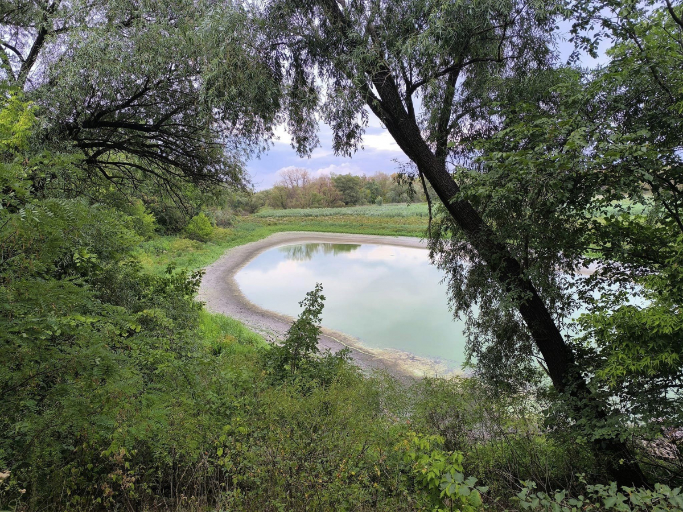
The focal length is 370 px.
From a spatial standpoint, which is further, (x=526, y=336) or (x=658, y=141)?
(x=526, y=336)

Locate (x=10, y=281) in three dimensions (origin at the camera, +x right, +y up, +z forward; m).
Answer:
(-1.72, -0.13, 1.91)

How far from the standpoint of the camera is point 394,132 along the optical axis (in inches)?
202

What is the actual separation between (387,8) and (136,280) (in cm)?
527

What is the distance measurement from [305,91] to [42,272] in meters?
4.24

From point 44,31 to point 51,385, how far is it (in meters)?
6.38

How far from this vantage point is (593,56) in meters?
3.92

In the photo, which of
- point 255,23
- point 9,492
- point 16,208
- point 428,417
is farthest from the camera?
point 255,23

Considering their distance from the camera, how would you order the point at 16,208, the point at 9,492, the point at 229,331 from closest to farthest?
the point at 9,492, the point at 16,208, the point at 229,331

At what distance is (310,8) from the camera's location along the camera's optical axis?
501 cm

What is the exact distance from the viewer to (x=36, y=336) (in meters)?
1.92

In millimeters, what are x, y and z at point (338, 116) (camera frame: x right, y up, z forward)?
(-41, 1849, 4879)

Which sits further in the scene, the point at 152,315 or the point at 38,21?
the point at 38,21

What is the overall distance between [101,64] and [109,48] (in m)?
0.27

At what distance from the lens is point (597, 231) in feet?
12.4

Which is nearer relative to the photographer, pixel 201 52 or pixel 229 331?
pixel 201 52

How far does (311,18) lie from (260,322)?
779 centimetres

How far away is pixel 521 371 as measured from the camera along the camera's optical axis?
500 centimetres

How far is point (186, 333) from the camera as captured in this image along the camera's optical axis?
185 inches

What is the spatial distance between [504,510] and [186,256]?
1862 centimetres

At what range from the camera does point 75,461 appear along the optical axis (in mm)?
2238

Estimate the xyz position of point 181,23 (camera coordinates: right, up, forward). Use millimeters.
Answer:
(-2353, 3414, 5414)

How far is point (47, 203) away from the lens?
6.53 ft
